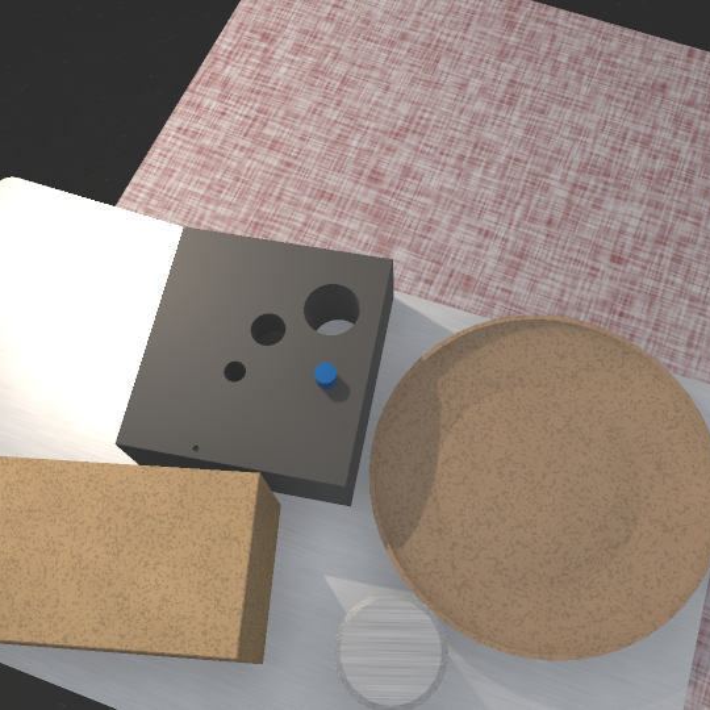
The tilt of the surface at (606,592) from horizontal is 20 deg.
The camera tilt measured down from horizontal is 68 deg.
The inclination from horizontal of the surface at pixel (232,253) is 0 deg.
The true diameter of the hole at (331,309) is 4 cm.
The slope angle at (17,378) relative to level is 0 deg.
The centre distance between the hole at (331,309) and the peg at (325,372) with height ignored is 6 cm.
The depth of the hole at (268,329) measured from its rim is 3 cm.
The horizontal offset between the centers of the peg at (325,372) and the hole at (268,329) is 6 cm.
